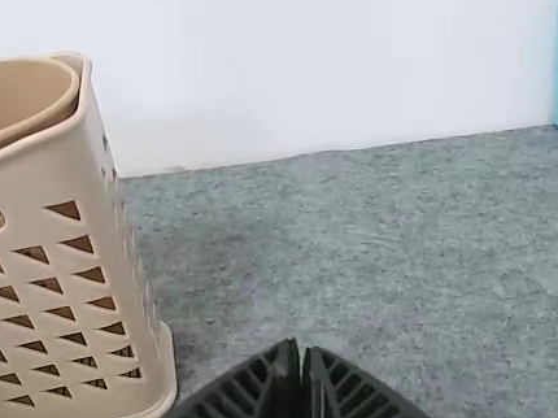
Say which is more distant from the camera: the point at <463, 349> or the point at <149, 234>. -> the point at <149, 234>
Say which is more distant from the camera: the point at <72, 387> or the point at <166, 227>. -> the point at <166, 227>
Say which is more distant from the camera: the point at <393, 344> or the point at <484, 56>. -> the point at <484, 56>
